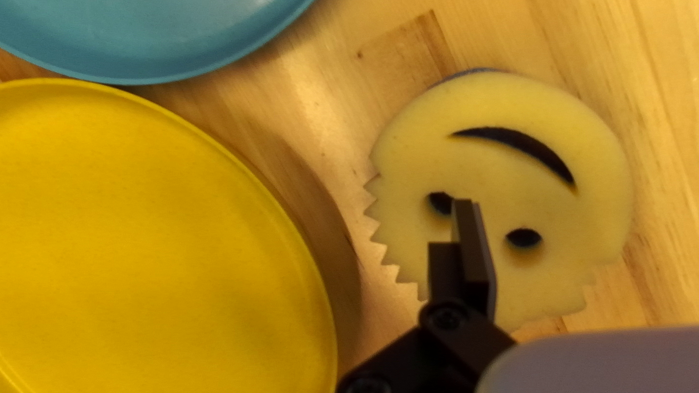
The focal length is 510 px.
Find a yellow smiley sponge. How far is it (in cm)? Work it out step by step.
Pixel: (494, 141)
Edge pixels: (372, 150), (623, 242)
Size in the image = √((623 - 372)² + (242 - 150)²) = 267 px
True size ≈ 10.1 cm
Depth = focal length × true size / size in the image = 510 × 10.1 / 267 = 19.3 cm
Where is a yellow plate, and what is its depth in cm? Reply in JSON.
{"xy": [141, 358], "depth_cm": 30.1}
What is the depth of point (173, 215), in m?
0.26
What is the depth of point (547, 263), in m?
0.20
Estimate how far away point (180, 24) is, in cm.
22.9
